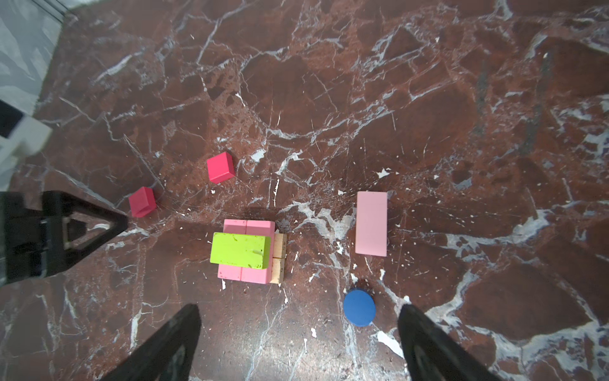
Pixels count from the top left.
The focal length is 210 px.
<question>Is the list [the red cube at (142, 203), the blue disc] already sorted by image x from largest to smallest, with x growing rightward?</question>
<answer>no</answer>
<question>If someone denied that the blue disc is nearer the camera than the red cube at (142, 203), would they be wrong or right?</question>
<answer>wrong</answer>
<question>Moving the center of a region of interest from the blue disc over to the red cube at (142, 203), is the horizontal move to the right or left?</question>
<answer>left</answer>
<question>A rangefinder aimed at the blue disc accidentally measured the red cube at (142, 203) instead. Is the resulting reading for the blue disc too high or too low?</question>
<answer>too high</answer>
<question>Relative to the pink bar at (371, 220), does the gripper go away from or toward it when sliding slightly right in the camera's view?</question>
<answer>toward</answer>
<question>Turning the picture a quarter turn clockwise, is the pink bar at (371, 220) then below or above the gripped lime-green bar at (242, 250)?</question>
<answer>below</answer>
